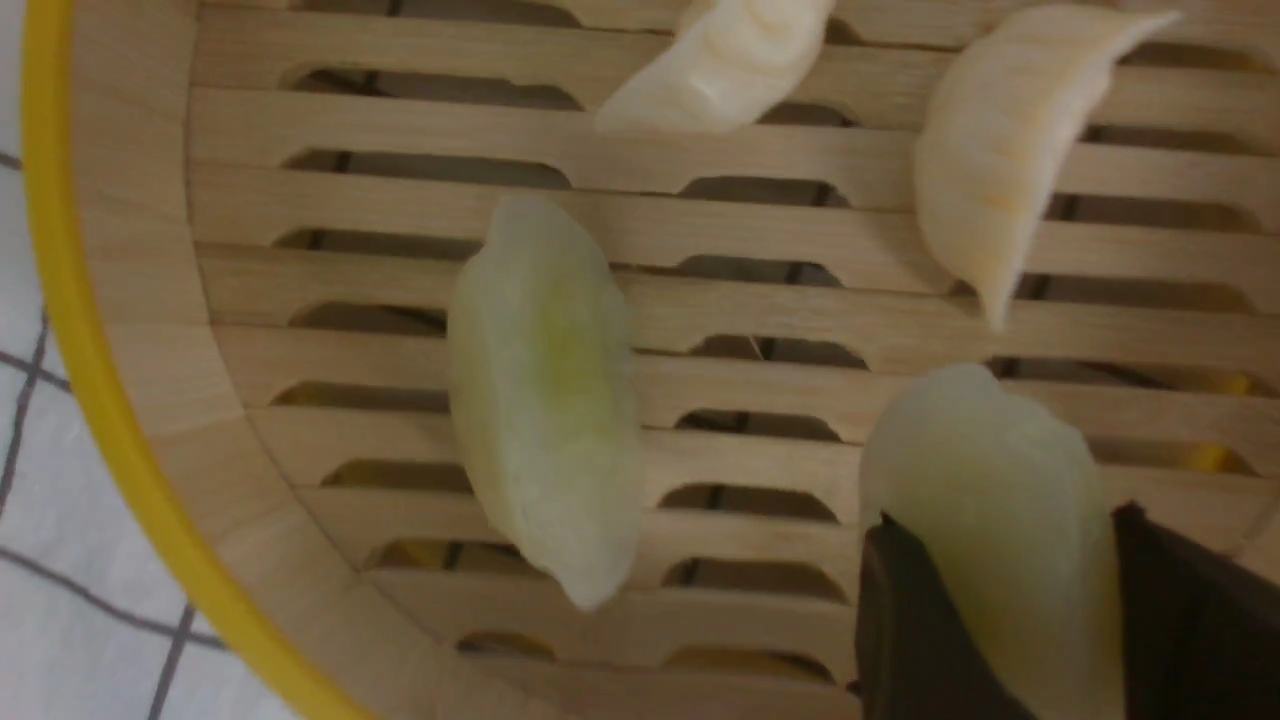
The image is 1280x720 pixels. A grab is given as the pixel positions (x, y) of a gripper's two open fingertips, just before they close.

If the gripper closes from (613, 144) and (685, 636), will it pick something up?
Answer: No

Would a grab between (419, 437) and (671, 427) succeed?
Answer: Yes

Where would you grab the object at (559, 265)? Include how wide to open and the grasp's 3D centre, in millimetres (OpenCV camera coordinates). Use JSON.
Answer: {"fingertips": [[399, 404], [689, 395]], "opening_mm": 51, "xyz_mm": [-20, 4, 159]}

